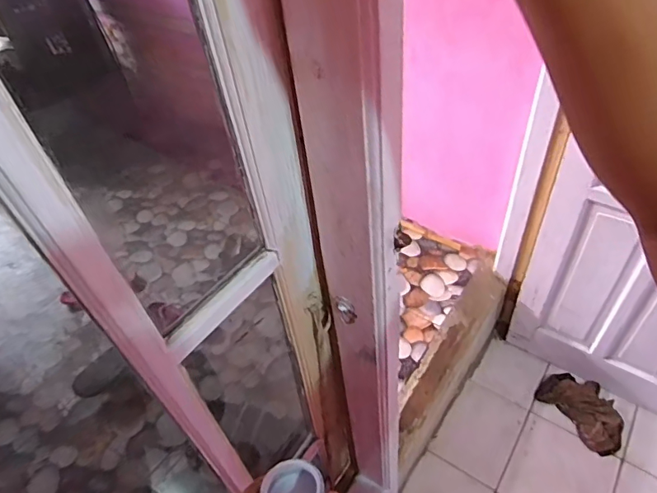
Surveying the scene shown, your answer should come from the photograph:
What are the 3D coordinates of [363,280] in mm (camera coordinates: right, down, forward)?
(39, 37, 506)

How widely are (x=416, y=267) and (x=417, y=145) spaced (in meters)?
0.437

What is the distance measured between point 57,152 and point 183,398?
89.83 inches

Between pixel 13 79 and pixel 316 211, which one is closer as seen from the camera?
pixel 316 211

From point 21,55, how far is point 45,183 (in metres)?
2.340

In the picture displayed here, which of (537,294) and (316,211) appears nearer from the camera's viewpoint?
(316,211)

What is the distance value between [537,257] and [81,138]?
208.3 centimetres

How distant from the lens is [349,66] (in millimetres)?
333

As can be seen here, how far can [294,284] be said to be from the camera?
0.529m

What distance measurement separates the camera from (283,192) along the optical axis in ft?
1.461

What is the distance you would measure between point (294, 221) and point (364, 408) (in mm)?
412

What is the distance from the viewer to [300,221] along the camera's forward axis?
0.491 metres

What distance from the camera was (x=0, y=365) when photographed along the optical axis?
154.4 centimetres

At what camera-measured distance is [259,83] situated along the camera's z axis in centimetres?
36.5

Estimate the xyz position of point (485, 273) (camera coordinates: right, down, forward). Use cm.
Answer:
(54.7, 9.3, 159.4)

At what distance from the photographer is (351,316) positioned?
0.574 metres

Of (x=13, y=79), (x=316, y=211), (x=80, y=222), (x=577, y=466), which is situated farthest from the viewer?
(x=13, y=79)

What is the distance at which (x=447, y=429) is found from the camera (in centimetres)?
154.9

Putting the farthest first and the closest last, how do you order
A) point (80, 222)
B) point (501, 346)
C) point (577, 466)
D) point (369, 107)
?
point (501, 346) → point (577, 466) → point (369, 107) → point (80, 222)

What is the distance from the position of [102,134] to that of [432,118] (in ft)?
5.362

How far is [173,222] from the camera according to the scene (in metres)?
2.005

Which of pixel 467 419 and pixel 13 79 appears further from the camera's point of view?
pixel 13 79

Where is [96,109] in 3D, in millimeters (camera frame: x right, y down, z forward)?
(-1087, -648, 2304)
